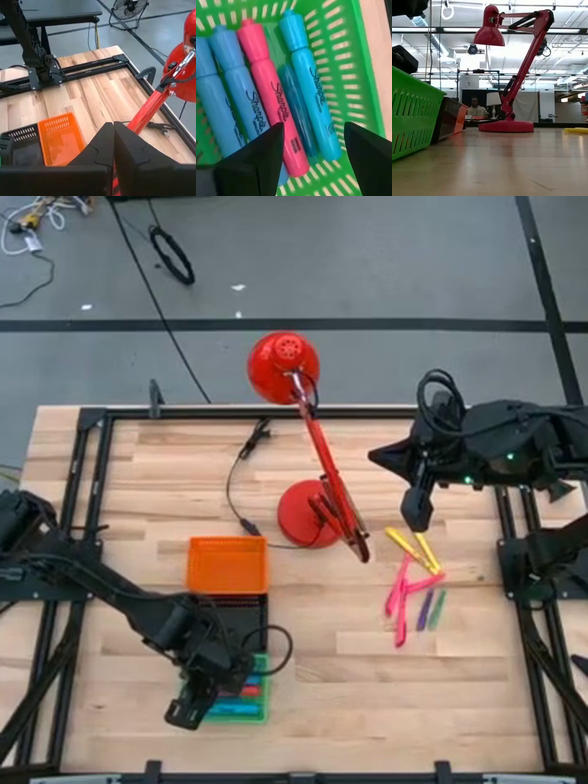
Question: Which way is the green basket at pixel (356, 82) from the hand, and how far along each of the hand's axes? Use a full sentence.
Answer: Using the gripper's own axes, the move from the fingertips to the green basket at pixel (356, 82) is 0.026 meters right, 0.027 meters up and 0.016 meters forward.

